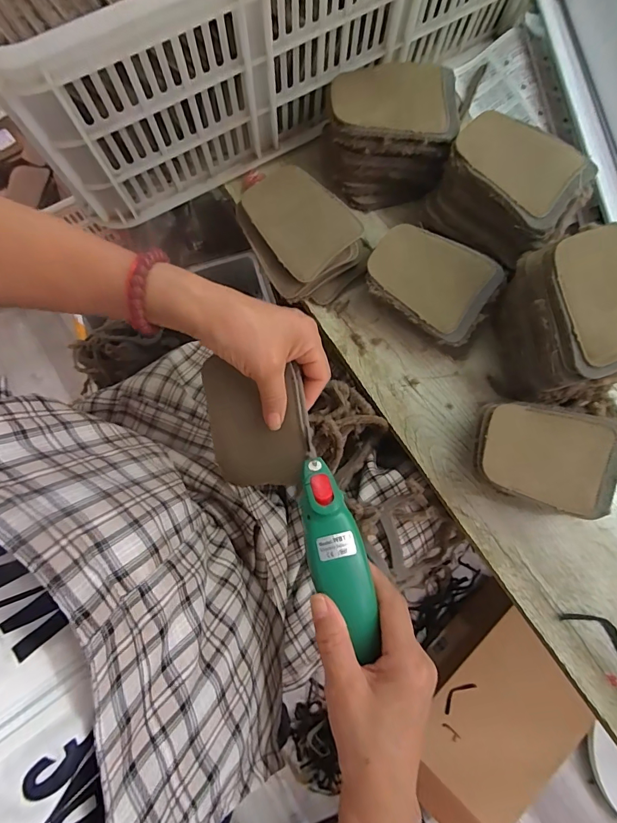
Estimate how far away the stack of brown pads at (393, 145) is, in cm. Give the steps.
Edge pixels: (390, 62), (390, 207)
True span ~ 15.6 cm
Span in the image = 207 - 62 = 145 px
Focal length ~ 410 px
Depth = focal length * true span / span in the image = 410 * 15.6 / 145 = 44.1 cm
